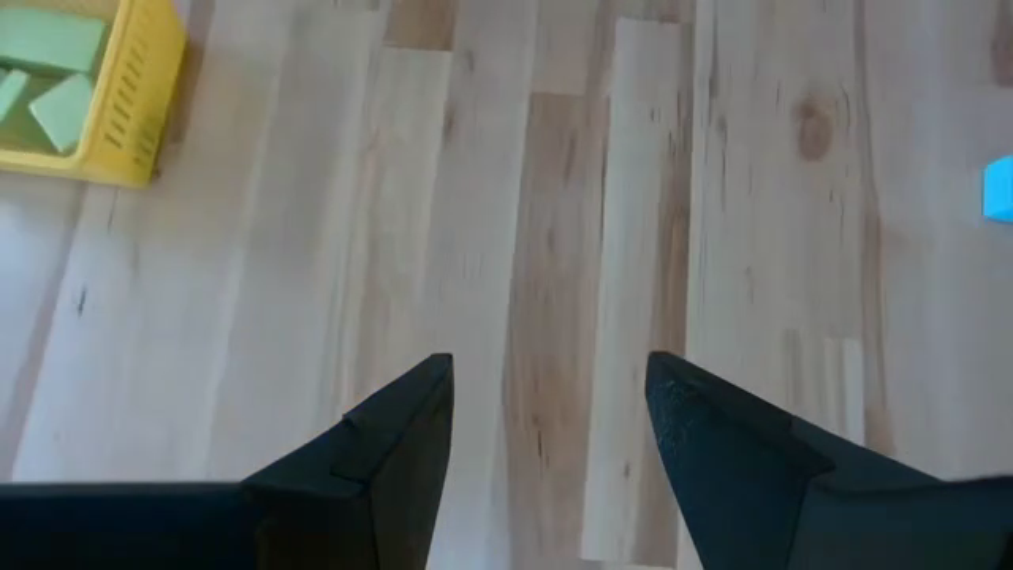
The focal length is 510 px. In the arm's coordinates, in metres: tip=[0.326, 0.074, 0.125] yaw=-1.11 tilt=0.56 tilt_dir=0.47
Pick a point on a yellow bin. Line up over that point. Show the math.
Yellow bin: at (114, 157)
Where the gripper would land: (534, 390)
Offset right in the picture: about -0.193 m
Offset up in the picture: about 0.104 m
Picture right, in the arm's axes = (cos(yaw), sin(yaw)) = (cos(-1.11), sin(-1.11)) = (0.445, -0.896)
Picture up, in the arm's axes = (-sin(yaw), cos(yaw)) = (0.896, 0.445)
Move = offset right * picture right + offset up * picture up = -0.193 * (0.445, -0.896) + 0.104 * (0.896, 0.445) = (0.007, 0.219) m
New position = tip + move = (0.326, 0.074) + (0.007, 0.219) = (0.333, 0.293) m
Length of the move = sqrt(0.007^2 + 0.219^2) = 0.219 m
Lined up already (within 0.02 m)? 0.219 >= 0.02, so no
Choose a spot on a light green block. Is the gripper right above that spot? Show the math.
Light green block: at (60, 105)
Where the gripper would land: (534, 390)
Offset right in the picture: about -0.224 m
Offset up in the picture: about 0.130 m
Picture right, in the arm's axes = (cos(yaw), sin(yaw)) = (cos(-1.11), sin(-1.11)) = (0.445, -0.896)
Picture up, in the arm's axes = (-sin(yaw), cos(yaw)) = (0.896, 0.445)
Move = offset right * picture right + offset up * picture up = -0.224 * (0.445, -0.896) + 0.130 * (0.896, 0.445) = (0.017, 0.259) m
New position = tip + move = (0.326, 0.074) + (0.017, 0.259) = (0.343, 0.333) m
Length of the move = sqrt(0.017^2 + 0.259^2) = 0.260 m
Lined up (within 0.02 m)? 0.260 >= 0.02, so no
